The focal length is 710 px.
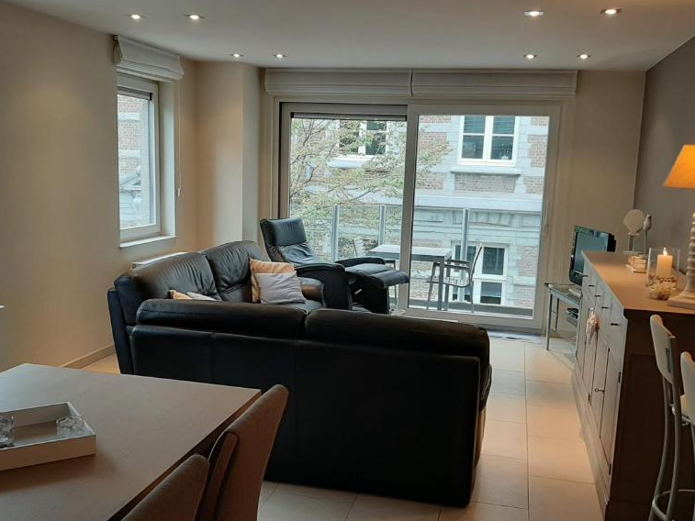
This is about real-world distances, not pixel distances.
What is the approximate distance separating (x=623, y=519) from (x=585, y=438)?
95cm

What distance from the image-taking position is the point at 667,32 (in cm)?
432

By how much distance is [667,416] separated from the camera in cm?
249

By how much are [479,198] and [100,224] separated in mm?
3380

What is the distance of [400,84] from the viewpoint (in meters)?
6.48

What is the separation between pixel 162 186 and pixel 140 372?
322cm

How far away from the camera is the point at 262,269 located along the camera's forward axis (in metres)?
5.41

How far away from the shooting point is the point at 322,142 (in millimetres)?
7024

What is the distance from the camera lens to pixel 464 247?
267 inches

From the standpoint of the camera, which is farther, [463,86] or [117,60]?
[463,86]

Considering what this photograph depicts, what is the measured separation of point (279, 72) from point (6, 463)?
558 cm

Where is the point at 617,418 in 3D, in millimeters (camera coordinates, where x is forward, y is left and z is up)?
(2942, -1116, -655)

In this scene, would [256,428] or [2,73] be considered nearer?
[256,428]

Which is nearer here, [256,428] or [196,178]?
[256,428]

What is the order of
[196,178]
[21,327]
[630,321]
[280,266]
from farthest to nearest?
[196,178] > [280,266] > [21,327] > [630,321]

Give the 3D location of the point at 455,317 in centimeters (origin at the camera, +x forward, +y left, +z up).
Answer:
(684, -104, -55)

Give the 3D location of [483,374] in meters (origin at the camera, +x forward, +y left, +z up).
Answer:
(3.04, -0.58, -0.49)

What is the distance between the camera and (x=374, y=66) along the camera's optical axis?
21.0ft

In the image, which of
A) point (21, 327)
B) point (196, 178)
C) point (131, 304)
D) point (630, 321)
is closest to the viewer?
point (630, 321)

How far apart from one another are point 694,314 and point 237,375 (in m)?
1.90

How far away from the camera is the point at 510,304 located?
6711 mm

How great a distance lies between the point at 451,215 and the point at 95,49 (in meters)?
3.40

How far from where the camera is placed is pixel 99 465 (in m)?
1.70
